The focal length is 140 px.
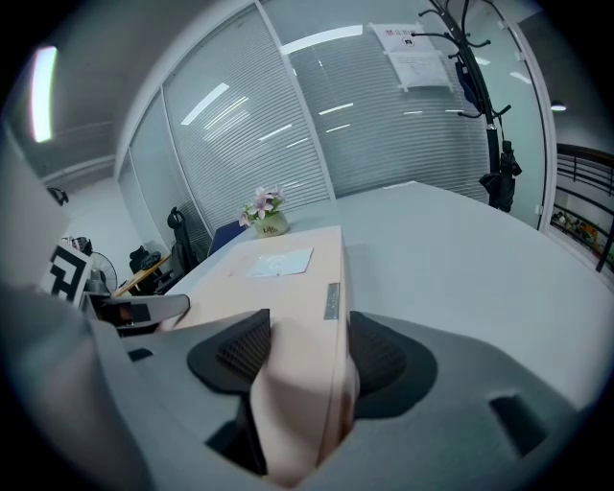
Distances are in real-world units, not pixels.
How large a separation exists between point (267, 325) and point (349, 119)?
86.5cm

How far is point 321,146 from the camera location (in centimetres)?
67.9

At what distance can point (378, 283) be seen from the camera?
18.0 cm

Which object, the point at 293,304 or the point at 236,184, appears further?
the point at 236,184

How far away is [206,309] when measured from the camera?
0.406 feet

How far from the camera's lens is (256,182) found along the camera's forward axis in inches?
33.28

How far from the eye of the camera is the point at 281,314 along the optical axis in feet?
0.354

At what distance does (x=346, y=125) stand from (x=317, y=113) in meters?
0.166

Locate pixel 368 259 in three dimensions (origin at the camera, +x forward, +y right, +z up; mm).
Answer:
(232, 103, -33)

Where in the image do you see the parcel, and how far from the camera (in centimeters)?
(288,277), 13.2 centimeters

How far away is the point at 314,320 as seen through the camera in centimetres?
9.9

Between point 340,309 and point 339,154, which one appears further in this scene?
point 339,154

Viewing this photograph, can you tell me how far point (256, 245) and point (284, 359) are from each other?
150mm

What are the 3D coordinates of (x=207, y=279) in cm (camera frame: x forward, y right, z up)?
(15.9, -13.0, -5.1)

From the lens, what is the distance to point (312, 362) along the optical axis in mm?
76

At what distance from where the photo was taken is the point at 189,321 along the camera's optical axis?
11.5 cm

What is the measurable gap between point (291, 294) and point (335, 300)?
0.125 feet

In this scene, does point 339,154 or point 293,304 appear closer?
point 293,304
